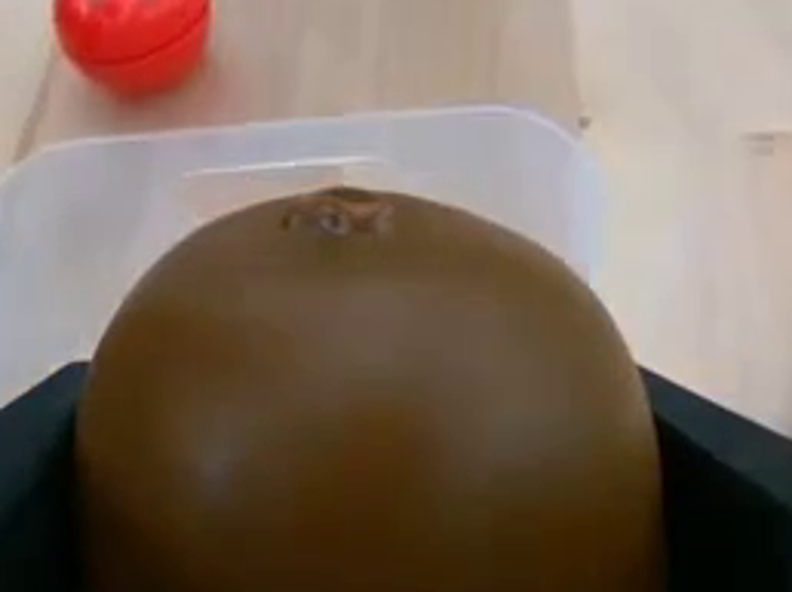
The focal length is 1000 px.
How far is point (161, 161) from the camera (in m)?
0.340
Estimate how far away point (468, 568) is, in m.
0.068
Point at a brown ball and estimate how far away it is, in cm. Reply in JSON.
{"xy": [360, 480], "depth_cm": 6.9}
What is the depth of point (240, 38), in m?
0.370
